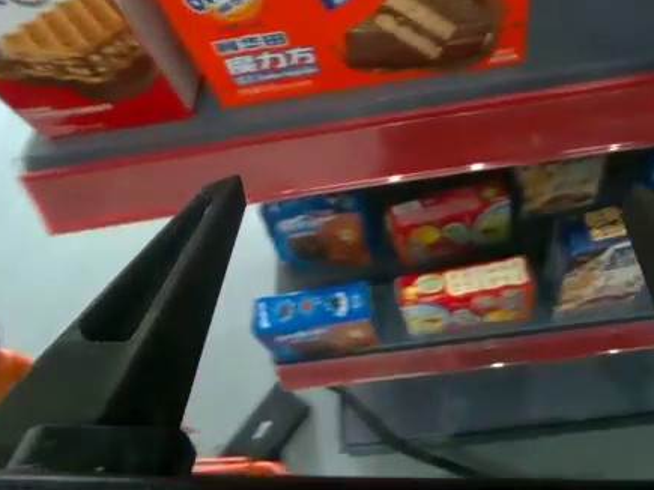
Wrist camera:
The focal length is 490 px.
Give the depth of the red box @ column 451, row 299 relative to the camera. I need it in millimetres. 584 millimetres
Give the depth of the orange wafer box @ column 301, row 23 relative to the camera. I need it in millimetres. 262 millimetres
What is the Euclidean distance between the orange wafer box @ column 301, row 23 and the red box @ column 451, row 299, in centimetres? 39.6 centimetres
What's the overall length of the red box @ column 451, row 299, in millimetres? 158 millimetres
